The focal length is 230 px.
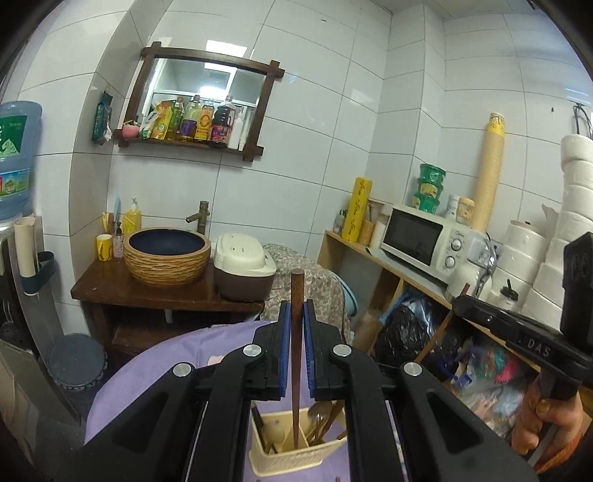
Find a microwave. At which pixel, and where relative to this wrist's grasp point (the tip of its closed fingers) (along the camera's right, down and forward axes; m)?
(418,241), offset (0.532, -0.066, 0.766)

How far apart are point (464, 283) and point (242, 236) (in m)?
0.873

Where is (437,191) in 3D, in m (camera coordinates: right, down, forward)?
(0.668, -0.271, 0.913)

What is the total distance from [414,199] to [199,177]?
105.8 cm

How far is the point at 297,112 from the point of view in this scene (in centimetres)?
107.0

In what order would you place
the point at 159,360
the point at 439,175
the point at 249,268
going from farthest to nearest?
the point at 439,175 > the point at 249,268 > the point at 159,360

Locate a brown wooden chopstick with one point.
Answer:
(296, 356)

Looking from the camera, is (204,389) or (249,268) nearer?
(204,389)

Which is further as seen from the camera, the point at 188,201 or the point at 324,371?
the point at 188,201

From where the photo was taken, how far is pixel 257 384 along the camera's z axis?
0.066 m

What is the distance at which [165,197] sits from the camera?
3.157 feet

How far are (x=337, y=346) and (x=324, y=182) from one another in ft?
4.210

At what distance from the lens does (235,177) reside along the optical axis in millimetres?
1076

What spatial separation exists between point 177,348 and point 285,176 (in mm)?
978

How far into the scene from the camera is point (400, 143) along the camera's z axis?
3.614 ft

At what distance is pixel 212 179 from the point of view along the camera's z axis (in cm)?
103.4

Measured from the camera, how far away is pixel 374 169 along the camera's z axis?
4.239 feet

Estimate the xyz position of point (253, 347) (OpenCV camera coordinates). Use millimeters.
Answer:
(-16, 37, 78)

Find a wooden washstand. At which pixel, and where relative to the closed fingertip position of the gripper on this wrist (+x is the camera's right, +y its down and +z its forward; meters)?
(148, 292), offset (-0.532, 0.122, 0.545)

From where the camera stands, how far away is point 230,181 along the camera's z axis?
1072 mm

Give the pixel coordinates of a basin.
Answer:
[166, 255]

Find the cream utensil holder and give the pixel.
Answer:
(285, 458)
